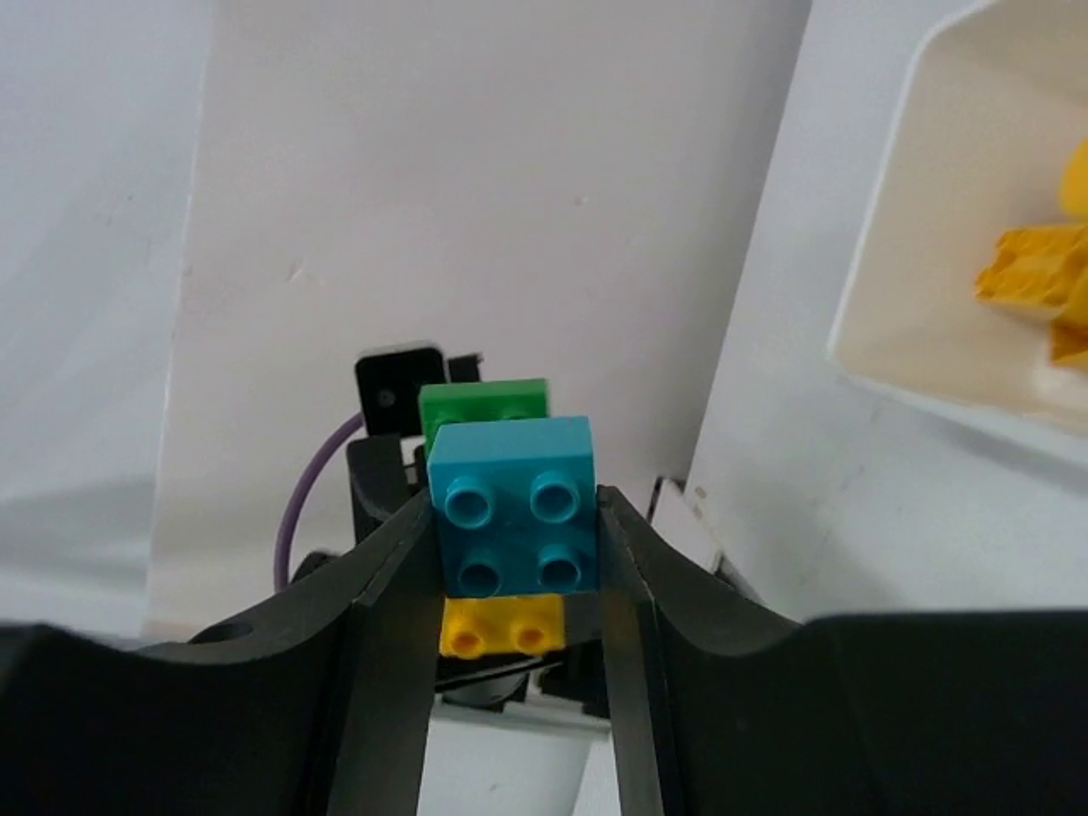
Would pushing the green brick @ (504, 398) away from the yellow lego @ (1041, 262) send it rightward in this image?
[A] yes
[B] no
[B]
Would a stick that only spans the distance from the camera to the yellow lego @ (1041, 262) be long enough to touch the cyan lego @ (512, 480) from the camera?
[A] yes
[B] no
[A]
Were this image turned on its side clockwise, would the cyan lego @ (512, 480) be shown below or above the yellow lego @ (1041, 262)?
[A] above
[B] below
[A]
